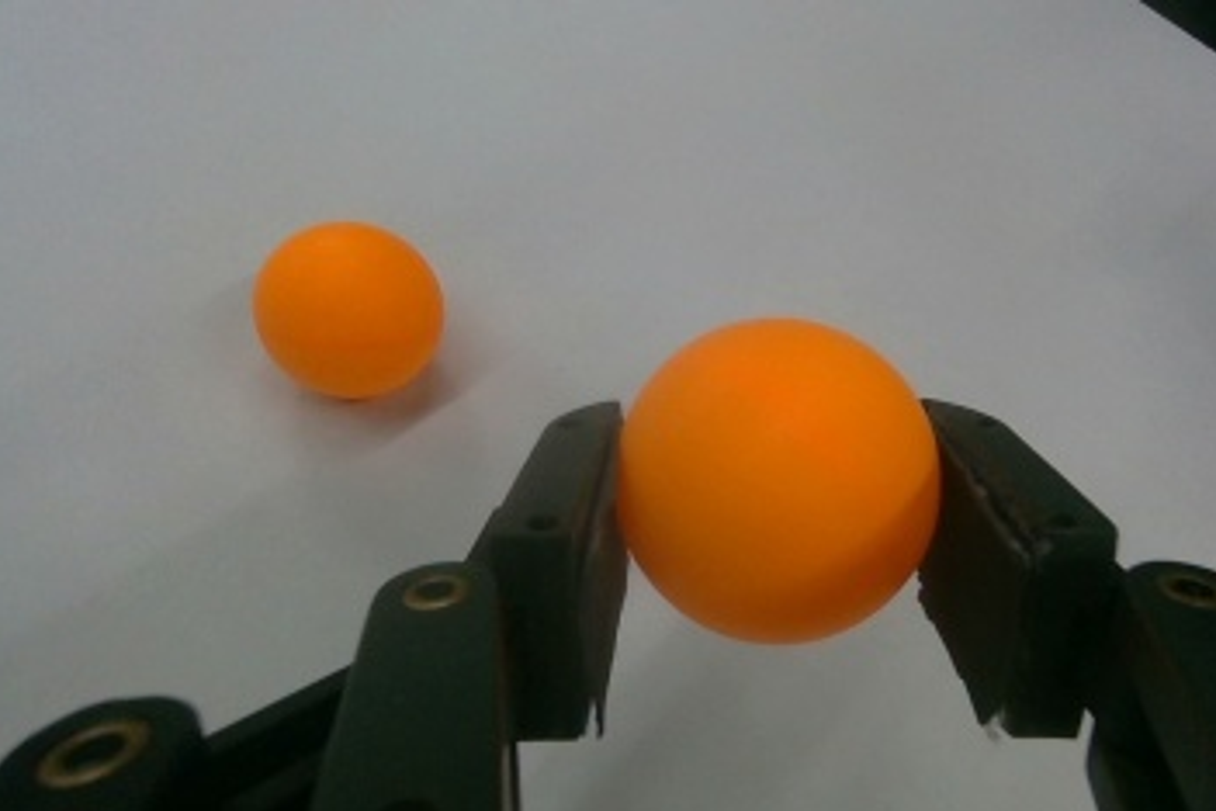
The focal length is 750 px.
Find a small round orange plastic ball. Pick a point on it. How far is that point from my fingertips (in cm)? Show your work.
Where the fingertips would meet: pixel (760, 466), depth ~ 11.4 cm
Small round orange plastic ball: pixel (348, 296), depth ~ 15.8 cm
Forward = object depth - fingertip depth = 15.8 - 11.4 = 4.4 cm
Right of the fingertips ~ -8.3 cm
Down from the fingertips ~ -3.3 cm
Straight-line distance = sqrt(forward**2 + right**2 + down**2) = sqrt(4.4**2 + (-8.3)**2 + (-3.3)**2) = 10.0 cm
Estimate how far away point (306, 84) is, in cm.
23.1
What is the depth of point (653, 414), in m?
0.086
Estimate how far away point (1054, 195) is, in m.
0.303
